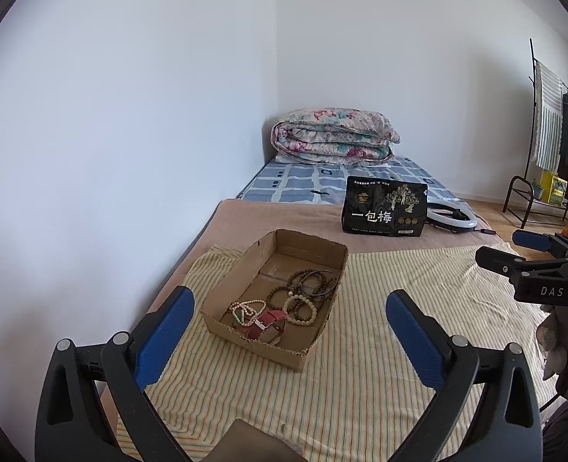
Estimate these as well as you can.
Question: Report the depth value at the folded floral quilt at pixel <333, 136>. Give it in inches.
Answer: About 48.3 inches.

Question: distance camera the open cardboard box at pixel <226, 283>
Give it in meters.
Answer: Looks like 0.378 meters.

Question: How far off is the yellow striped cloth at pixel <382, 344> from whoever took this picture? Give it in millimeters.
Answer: The camera is 320 millimeters from the yellow striped cloth at pixel <382, 344>.

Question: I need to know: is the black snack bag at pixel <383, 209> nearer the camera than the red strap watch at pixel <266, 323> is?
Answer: No.

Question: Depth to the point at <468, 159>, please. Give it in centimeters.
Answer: Close to 152.3 centimeters.

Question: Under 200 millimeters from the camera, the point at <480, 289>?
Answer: No.

